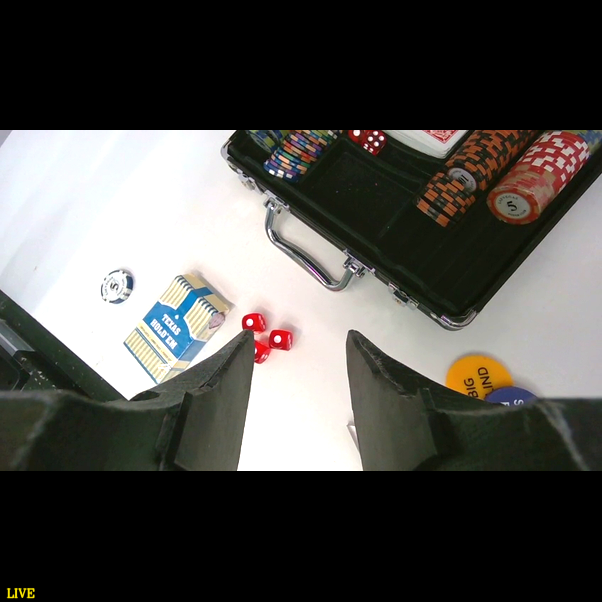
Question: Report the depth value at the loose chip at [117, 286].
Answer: Around 357 mm.

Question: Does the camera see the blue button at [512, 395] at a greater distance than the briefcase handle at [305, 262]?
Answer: No.

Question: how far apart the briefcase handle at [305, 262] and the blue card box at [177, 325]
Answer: Around 142 mm.

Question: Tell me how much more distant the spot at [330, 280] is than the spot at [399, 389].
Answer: Around 216 mm.

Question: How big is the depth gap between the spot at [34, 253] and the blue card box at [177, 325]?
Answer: Around 111 mm.

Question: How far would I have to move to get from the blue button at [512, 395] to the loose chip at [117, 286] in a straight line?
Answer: Around 408 mm.

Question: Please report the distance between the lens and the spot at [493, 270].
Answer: Around 239 mm.

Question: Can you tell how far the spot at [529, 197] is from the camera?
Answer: Around 224 mm.

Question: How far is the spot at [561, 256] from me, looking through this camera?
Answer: Around 251 mm.

